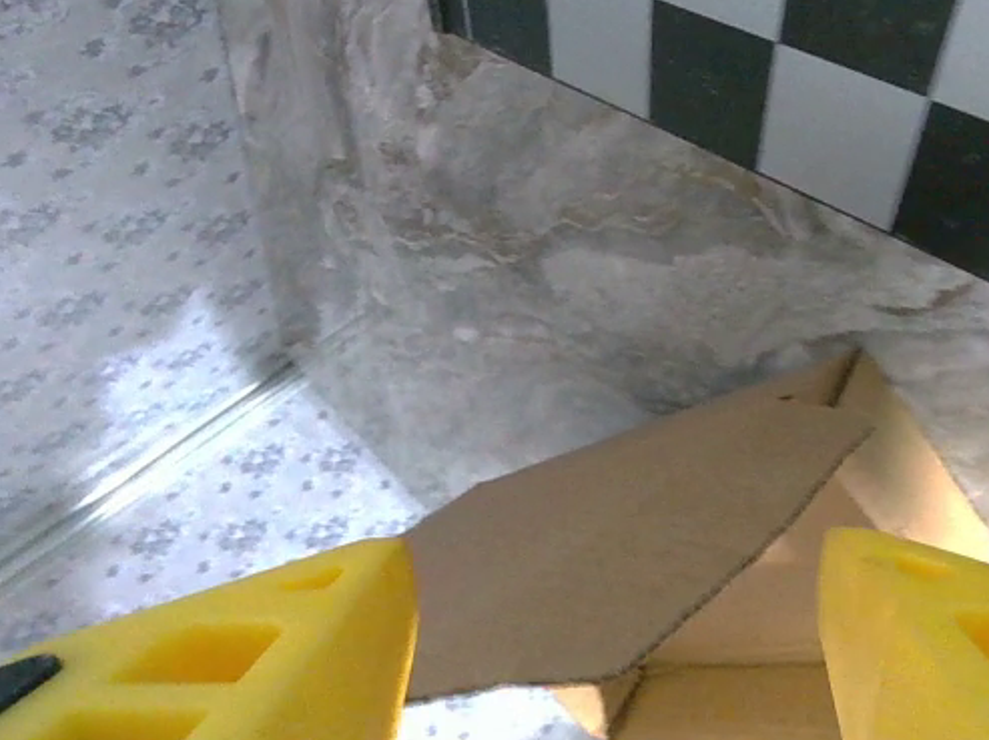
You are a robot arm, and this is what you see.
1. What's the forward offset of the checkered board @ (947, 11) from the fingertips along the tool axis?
9.9 centimetres
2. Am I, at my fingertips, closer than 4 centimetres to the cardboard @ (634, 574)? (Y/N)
N
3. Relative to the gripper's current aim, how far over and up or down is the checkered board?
Right: 7.0 centimetres, then up: 5.2 centimetres
